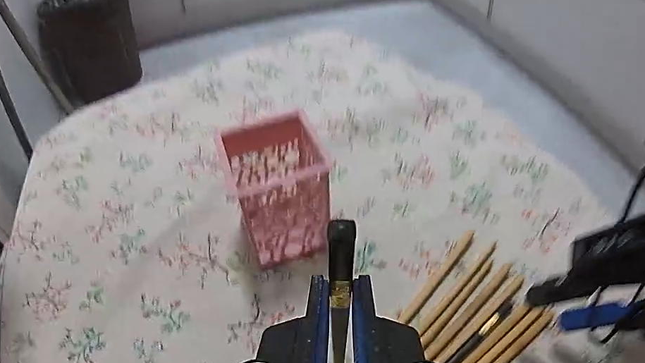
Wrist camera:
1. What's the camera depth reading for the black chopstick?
Around 122 mm.
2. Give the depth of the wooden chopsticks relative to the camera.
It's about 331 mm away.
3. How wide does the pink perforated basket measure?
Roughly 67 mm.
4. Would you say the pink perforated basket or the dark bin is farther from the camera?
It would be the dark bin.
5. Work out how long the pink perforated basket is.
Around 122 mm long.
